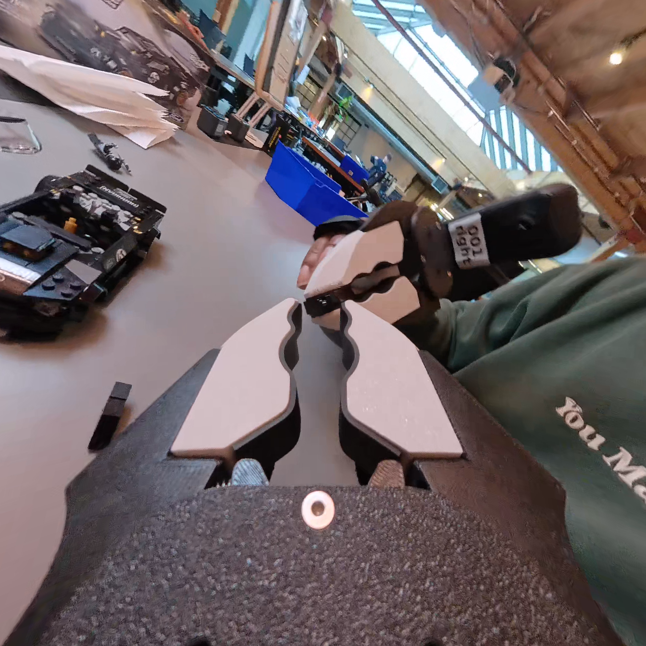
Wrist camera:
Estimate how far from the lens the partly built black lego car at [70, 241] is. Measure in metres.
0.173 metres
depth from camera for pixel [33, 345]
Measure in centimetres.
14.5 centimetres
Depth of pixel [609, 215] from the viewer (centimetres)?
435.3 centimetres
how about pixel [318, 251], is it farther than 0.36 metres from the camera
no
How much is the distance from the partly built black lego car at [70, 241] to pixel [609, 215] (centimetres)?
655.6 centimetres
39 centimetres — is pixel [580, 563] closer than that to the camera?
yes
